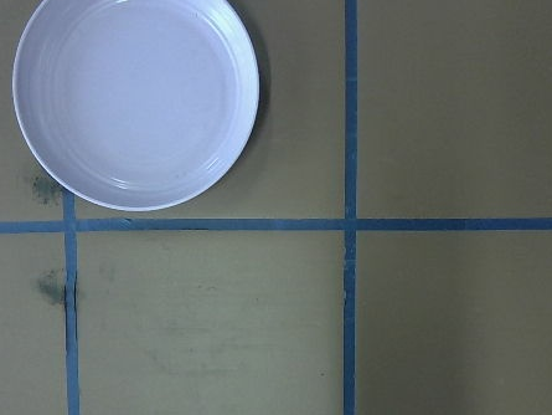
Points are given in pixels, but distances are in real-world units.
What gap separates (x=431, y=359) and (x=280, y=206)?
18.4cm

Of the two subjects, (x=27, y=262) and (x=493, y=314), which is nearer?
(x=493, y=314)

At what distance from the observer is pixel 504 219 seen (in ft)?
1.56

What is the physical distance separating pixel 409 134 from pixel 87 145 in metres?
0.27

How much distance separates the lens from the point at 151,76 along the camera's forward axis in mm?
495

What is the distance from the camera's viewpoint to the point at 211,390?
1.631 ft

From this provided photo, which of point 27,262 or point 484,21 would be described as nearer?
point 484,21

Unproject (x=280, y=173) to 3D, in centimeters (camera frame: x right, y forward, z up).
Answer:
(0.4, 49.0, 2.9)

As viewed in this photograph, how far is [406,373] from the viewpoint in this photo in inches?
19.02

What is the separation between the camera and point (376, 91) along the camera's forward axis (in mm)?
483

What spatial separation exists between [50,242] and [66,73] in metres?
0.14

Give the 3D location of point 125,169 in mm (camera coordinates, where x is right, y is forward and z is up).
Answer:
(-126, 496, 32)

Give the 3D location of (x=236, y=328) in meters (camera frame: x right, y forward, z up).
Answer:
(-0.034, 0.495, -0.105)

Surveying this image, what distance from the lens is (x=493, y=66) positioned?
474mm

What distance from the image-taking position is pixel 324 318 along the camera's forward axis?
0.49 meters

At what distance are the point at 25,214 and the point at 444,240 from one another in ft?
1.18

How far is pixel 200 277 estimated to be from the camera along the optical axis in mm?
497

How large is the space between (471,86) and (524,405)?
277mm

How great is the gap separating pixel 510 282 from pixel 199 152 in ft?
0.94

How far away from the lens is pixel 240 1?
0.49 m

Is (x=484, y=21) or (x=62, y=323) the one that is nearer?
(x=484, y=21)
